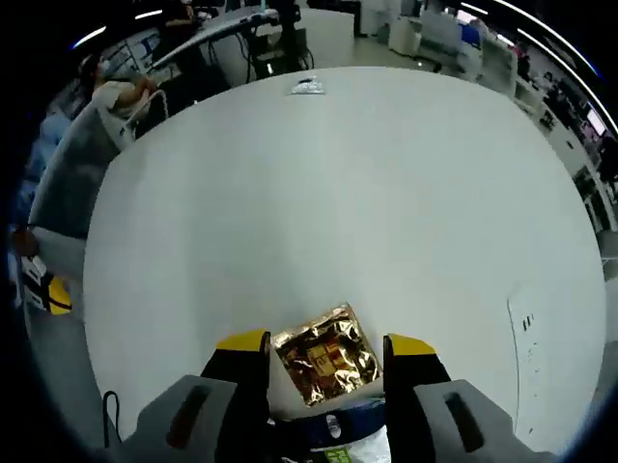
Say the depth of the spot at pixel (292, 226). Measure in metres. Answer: It's roughly 0.167 metres from the lens.
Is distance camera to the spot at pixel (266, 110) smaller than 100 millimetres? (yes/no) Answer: no
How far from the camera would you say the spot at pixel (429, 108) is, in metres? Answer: Looks like 0.235 metres.
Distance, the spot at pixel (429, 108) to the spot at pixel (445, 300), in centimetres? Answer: Roughly 27.9 centimetres in a straight line.
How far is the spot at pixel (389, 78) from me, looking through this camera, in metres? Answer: 0.268 metres from the camera.
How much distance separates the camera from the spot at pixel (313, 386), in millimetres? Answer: Close to 122 millimetres.
